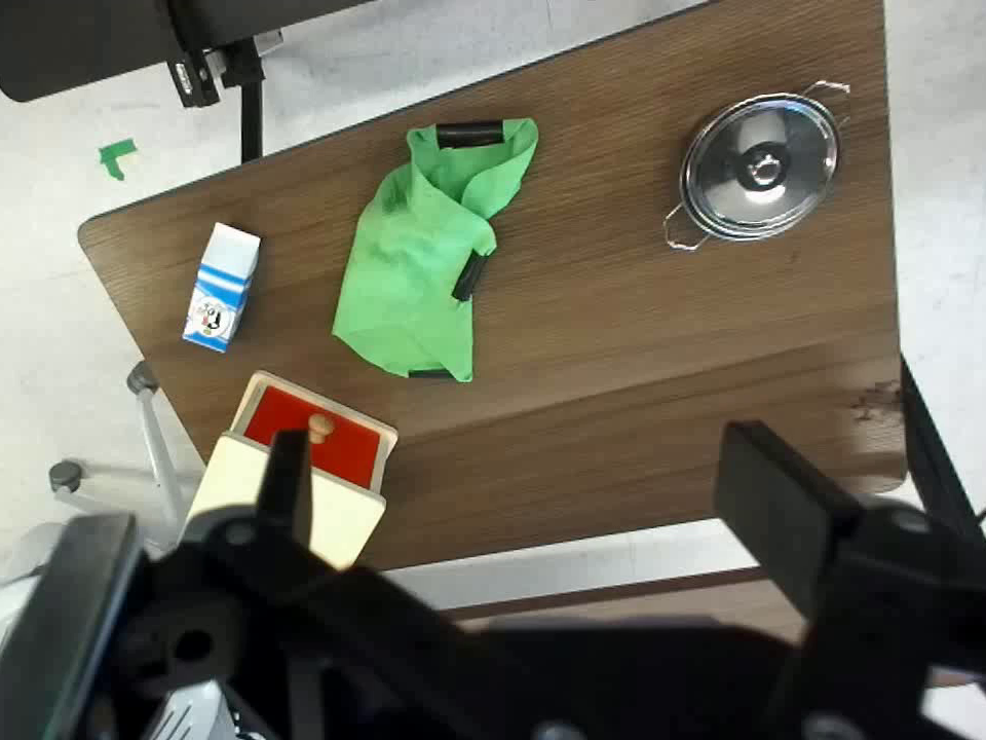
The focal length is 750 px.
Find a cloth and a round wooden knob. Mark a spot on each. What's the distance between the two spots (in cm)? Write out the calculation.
Cloth: pixel (402, 320), depth ~ 65.1 cm
Round wooden knob: pixel (324, 422), depth ~ 67.3 cm
Offset across the image ~ 11.4 cm
Depth offset = 67.3 - 65.1 = 2.2 cm
Straight-line distance = sqrt(offset across the image**2 + depth offset**2) = sqrt(11.4**2 + 2.2**2) = 11.6 cm
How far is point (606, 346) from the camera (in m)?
0.64
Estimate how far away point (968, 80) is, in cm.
111.8
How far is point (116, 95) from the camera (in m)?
1.29
